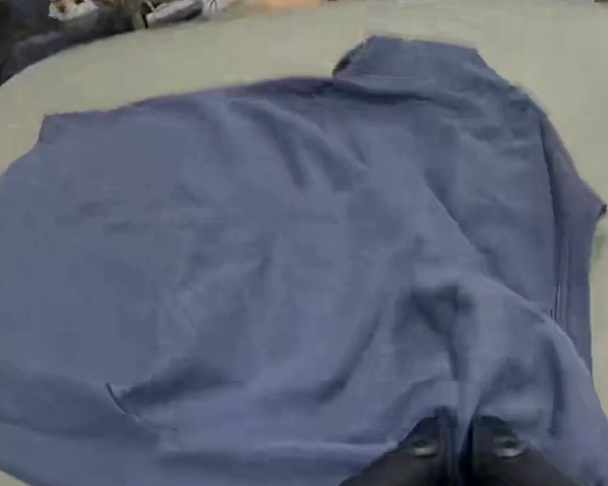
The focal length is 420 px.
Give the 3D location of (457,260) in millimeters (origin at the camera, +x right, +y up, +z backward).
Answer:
(80, -9, -209)

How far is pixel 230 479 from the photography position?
0.523ft

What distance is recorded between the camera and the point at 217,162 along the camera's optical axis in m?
0.358

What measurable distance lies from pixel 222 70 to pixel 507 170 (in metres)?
0.452

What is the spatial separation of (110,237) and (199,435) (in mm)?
200

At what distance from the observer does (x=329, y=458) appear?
5.97 inches

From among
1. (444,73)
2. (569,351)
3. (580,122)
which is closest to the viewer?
(569,351)

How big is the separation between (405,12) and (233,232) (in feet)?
1.963

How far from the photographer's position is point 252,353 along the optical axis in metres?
0.214

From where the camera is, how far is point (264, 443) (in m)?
0.164

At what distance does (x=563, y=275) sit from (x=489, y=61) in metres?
0.347

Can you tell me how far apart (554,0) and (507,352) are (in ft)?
2.931

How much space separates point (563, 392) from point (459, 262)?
9.3 cm

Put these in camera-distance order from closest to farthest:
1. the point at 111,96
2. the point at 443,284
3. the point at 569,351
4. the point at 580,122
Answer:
1. the point at 569,351
2. the point at 443,284
3. the point at 580,122
4. the point at 111,96

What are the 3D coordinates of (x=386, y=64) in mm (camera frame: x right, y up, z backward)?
(72, 175, -385)

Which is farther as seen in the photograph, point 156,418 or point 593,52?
point 593,52

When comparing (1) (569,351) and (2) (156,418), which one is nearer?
(1) (569,351)

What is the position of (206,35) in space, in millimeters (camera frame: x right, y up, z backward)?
(-225, 409, -802)

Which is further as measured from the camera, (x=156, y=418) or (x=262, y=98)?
(x=262, y=98)

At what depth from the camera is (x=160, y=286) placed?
0.889 ft

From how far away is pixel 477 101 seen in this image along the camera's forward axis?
1.042 feet

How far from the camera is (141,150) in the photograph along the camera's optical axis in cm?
41.7

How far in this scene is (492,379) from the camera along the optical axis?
14.2cm
